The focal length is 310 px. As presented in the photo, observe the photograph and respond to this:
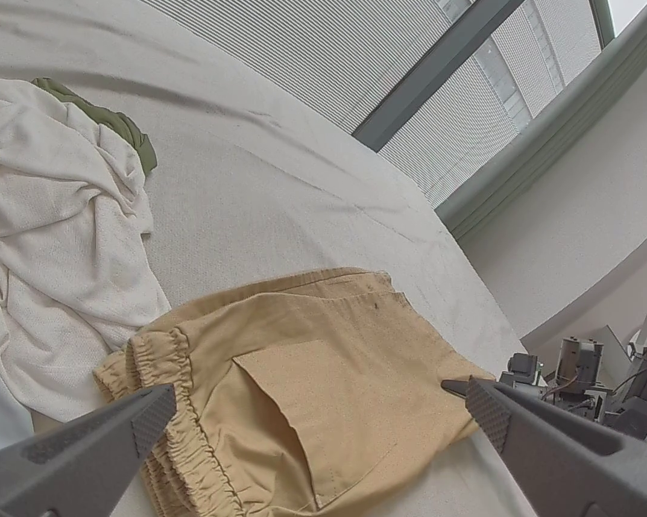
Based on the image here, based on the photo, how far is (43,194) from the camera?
158 mm

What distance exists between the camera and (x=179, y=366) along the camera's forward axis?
0.168 meters

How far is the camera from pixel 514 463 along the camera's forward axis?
0.067 m

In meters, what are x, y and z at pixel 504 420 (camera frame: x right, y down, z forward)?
(0.050, 0.045, 0.075)

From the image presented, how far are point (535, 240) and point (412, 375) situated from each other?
1869 mm

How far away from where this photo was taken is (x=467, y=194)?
171.8 centimetres

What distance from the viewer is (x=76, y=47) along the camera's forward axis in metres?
0.320

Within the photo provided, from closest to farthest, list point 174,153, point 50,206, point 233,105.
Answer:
point 50,206
point 174,153
point 233,105

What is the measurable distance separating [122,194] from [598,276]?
218.3 cm

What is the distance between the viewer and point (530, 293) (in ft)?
5.711

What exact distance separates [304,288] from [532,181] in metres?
2.079

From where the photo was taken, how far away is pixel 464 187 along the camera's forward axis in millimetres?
1739

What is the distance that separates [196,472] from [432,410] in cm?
28.1

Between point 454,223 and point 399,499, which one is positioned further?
point 454,223

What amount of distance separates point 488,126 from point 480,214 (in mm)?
583

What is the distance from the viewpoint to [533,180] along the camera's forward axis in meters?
1.784

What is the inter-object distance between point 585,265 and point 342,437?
6.664ft

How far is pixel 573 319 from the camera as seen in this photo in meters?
1.876

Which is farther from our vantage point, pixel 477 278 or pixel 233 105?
pixel 477 278

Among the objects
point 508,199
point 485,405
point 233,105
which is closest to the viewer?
point 485,405

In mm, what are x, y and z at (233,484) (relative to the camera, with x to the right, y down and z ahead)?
(-48, 125, 147)

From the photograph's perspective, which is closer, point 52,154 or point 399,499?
point 52,154

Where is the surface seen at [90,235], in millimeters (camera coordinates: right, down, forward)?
(-159, -13, 180)
